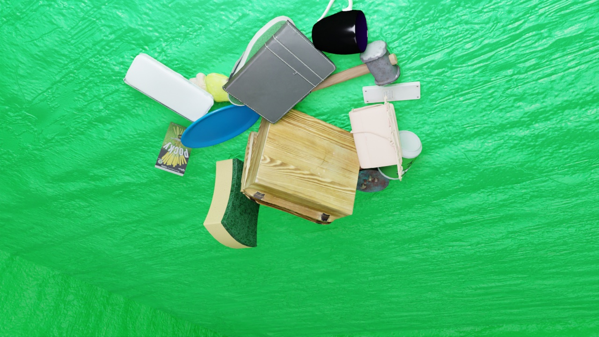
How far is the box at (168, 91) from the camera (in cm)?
107.8
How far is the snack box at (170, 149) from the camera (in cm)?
122.5
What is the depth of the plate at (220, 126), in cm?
113.1
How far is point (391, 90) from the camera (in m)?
1.044
